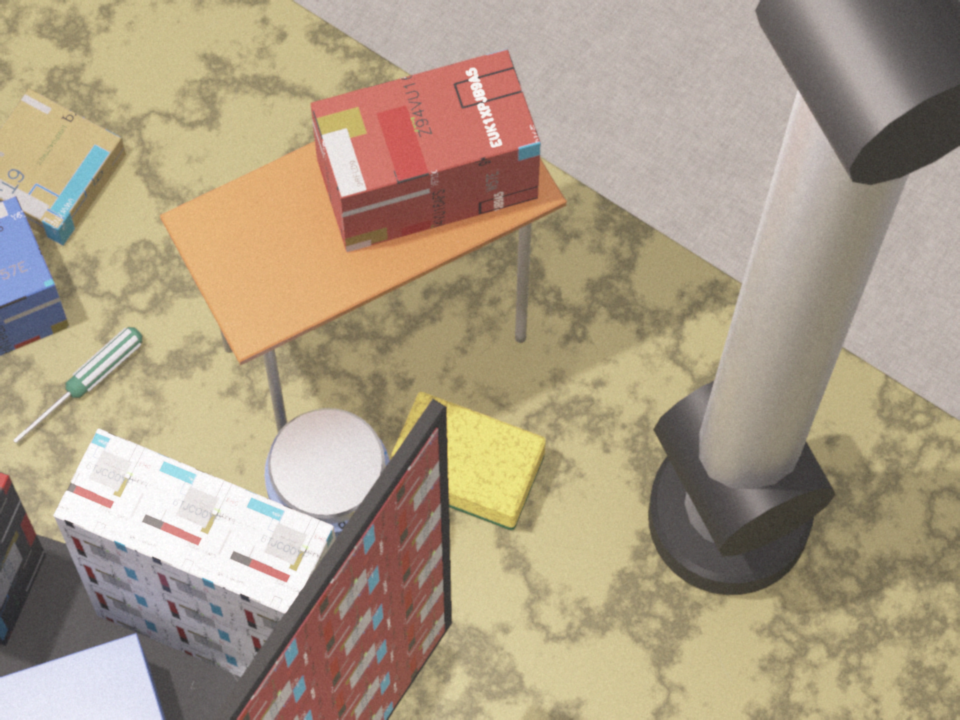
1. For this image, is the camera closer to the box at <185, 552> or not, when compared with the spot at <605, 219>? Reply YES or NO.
YES
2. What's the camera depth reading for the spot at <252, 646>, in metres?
1.73m
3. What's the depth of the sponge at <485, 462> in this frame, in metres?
1.84m
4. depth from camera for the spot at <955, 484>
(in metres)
1.87m
